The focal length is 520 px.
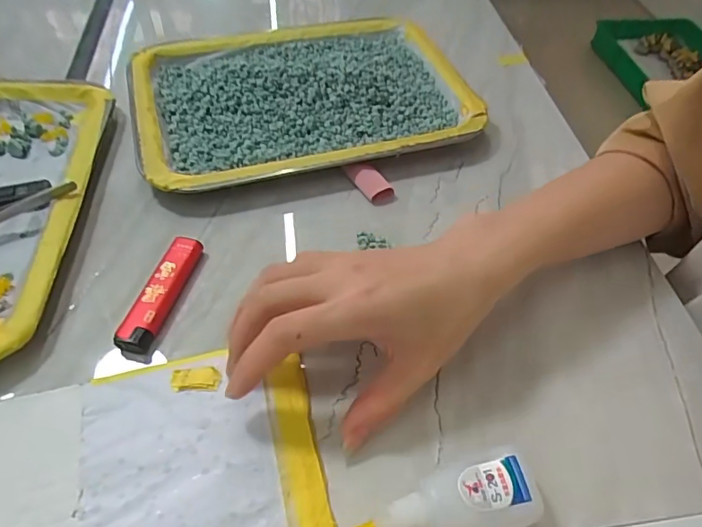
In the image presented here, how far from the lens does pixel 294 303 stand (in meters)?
0.252

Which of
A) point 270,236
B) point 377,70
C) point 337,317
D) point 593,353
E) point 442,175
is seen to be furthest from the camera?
point 377,70

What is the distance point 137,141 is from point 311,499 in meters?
0.274

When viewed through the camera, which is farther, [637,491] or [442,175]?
[442,175]

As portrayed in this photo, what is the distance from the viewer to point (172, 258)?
320mm

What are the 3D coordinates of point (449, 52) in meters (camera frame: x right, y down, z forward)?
(0.100, -0.213, 0.527)

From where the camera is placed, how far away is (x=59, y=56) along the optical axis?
50.1 centimetres

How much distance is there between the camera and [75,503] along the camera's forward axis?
239 mm

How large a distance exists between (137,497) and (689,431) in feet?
0.901

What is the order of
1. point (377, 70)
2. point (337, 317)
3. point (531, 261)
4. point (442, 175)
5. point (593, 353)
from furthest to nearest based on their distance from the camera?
point (377, 70) → point (442, 175) → point (593, 353) → point (531, 261) → point (337, 317)

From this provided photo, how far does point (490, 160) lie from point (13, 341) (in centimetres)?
33.7

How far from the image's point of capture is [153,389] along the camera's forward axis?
272mm

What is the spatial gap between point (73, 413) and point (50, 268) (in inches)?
3.56

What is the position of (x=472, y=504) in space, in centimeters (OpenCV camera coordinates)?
(5.2, 10.4, 22.5)

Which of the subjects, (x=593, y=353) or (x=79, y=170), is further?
(x=79, y=170)

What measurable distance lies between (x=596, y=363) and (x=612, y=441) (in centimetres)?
4.4

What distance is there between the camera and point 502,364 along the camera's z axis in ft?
0.964

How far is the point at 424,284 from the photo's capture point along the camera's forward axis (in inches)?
9.71

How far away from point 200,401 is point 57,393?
0.074 metres

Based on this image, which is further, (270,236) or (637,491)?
(270,236)

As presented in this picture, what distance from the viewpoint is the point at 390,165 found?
383 millimetres

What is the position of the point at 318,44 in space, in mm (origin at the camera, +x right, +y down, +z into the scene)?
(-30, -202, 483)

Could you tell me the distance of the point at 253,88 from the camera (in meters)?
0.413
